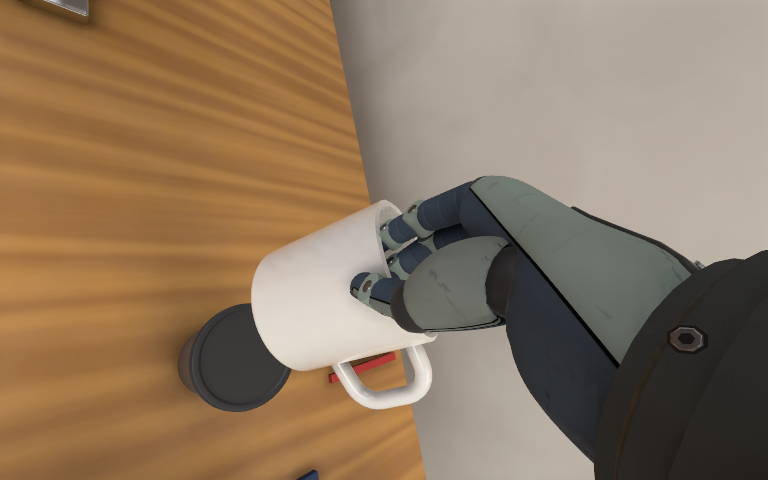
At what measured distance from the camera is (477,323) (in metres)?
0.085

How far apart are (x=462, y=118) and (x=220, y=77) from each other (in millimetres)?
589

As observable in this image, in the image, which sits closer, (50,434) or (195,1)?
(50,434)

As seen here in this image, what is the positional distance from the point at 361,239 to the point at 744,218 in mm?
659

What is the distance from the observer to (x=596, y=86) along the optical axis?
632 mm

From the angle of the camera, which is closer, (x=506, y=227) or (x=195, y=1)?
(x=506, y=227)

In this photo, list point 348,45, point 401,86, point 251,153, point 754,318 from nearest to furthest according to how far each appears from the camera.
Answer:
point 754,318, point 251,153, point 401,86, point 348,45

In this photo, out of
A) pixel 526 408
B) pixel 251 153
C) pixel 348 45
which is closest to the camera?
pixel 251 153

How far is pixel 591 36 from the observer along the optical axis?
640mm

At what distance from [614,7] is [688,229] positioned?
17.43 inches

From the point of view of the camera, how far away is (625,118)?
59.9 cm

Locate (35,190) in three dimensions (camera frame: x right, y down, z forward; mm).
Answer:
(-320, -45, 293)

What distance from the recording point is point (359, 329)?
0.166 meters

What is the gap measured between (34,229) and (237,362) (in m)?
0.216

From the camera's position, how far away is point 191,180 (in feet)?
1.286

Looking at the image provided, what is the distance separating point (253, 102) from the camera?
49.1 centimetres

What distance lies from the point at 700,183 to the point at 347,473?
0.708 meters

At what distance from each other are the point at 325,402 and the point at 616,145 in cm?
68.2

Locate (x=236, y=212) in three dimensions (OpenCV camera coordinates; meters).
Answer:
(-0.194, -0.036, 0.420)

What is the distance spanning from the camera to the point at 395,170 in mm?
1002

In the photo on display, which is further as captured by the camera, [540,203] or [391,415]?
[391,415]

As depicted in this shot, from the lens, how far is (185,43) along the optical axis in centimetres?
44.0

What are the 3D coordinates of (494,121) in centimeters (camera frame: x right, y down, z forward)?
(27.0, -29.0, 77.8)
